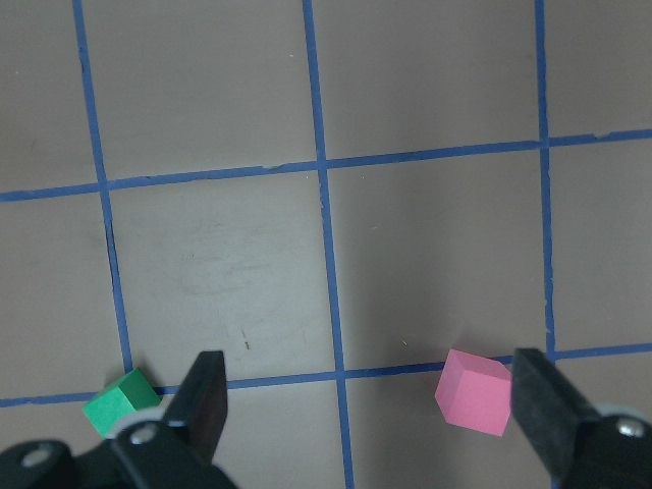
> Which way to the green cube located at (129, 394) from the tool tip, left or right?
left
> left/right distance from the fingertips to the pink cube located at (474, 387)
Answer in cm. No need to be exact.
12 centimeters right
> What's the approach distance from the fingertips to the pink cube located at (474, 387)? Answer in cm. No need to be exact.
28 centimeters
> Looking at the wrist feed, should the fingers be moved up or down to point at the pink cube located at (474, 387)?
down
> Based on the hand-eye camera, up or down to aim at the green cube located at (129, 394)?
down
> Distance from the jaw tips to the green cube located at (129, 394) along the approach axis? Answer in cm. No need to be exact.
30 centimeters
